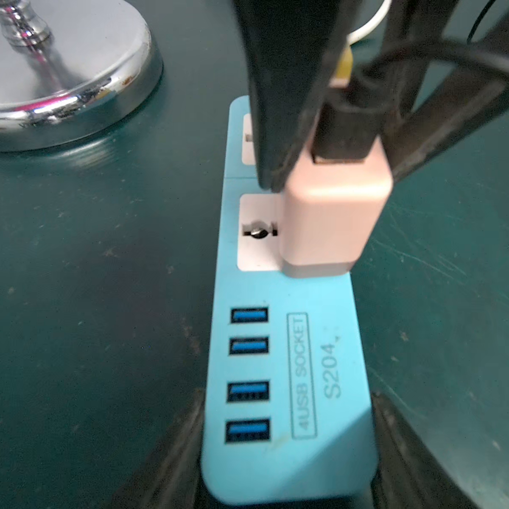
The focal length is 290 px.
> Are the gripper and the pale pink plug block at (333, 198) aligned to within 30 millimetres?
no
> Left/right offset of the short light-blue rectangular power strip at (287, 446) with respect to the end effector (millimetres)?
1 millimetre left
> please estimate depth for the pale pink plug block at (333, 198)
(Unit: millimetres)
69 millimetres
